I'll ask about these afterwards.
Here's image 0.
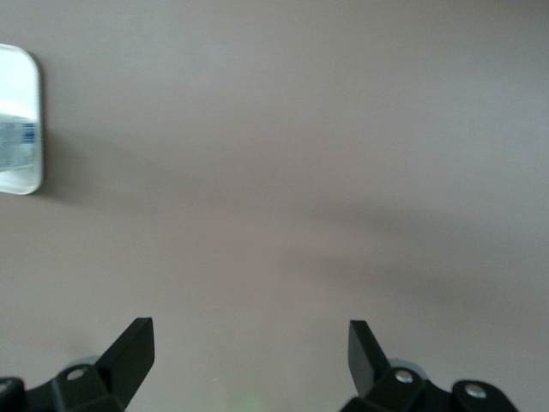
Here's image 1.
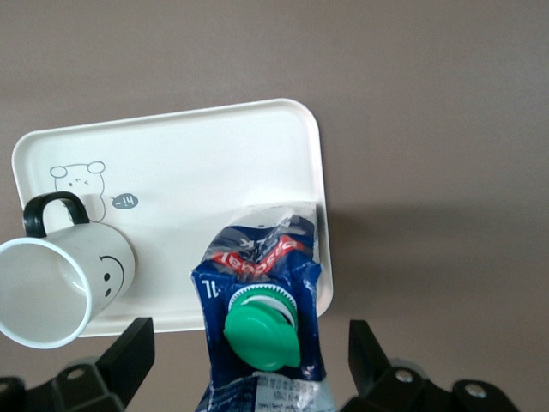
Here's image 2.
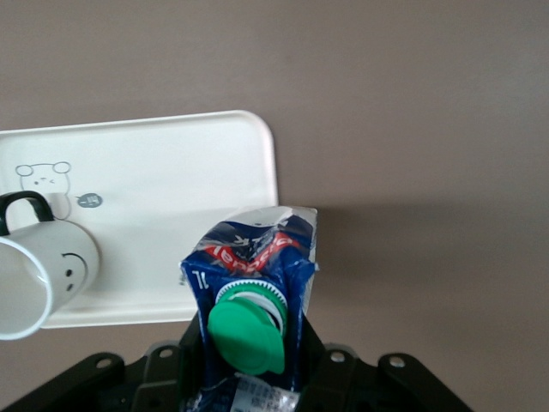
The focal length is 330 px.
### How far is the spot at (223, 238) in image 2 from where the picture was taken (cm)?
16.5 cm

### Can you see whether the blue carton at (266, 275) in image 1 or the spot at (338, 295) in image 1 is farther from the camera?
the spot at (338, 295) in image 1

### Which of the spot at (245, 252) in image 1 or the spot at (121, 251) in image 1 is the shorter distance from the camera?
the spot at (245, 252) in image 1

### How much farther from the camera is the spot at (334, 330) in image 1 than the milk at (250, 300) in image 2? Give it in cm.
21.4 cm

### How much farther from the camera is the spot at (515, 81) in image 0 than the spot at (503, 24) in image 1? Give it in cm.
17.0 cm

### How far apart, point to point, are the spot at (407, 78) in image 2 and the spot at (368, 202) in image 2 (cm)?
12.9 cm

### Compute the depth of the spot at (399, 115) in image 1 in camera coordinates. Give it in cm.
31.0 cm

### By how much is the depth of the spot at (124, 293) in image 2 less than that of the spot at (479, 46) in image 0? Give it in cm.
7.2 cm

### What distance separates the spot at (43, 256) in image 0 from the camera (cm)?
56.8 cm

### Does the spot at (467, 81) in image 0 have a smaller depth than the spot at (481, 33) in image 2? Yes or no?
no

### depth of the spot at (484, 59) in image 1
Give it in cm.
29.6 cm

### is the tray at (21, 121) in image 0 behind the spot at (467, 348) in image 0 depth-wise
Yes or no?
no

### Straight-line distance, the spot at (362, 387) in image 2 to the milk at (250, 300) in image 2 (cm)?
5.1 cm

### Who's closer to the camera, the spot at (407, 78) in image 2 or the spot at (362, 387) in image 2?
the spot at (362, 387) in image 2

